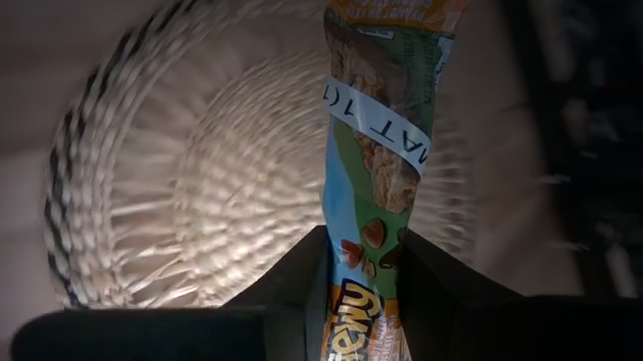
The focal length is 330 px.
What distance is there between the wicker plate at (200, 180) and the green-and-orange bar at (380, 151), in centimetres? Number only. 16.2
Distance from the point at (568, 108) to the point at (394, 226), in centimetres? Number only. 53.0
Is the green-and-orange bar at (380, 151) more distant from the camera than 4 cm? yes
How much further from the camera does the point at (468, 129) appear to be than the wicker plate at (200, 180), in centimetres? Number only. 16.3
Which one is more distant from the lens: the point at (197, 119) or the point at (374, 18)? point at (197, 119)
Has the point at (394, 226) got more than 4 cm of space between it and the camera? yes
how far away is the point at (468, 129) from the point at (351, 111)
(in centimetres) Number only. 33.6
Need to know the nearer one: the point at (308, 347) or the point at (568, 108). point at (308, 347)
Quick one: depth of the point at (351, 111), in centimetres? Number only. 8.0
